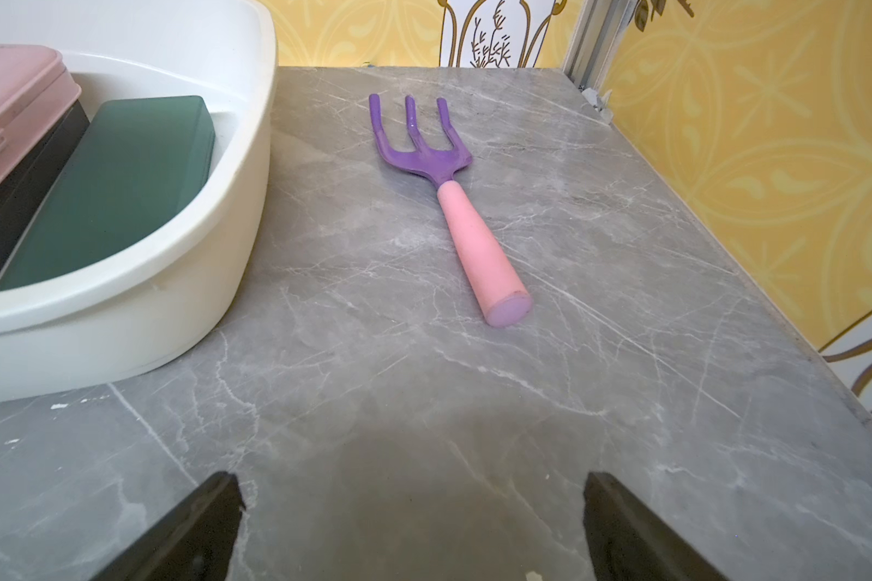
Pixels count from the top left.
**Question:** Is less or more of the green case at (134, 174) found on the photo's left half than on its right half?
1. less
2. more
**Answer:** 2

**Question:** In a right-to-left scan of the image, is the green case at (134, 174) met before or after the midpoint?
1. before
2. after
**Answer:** 2

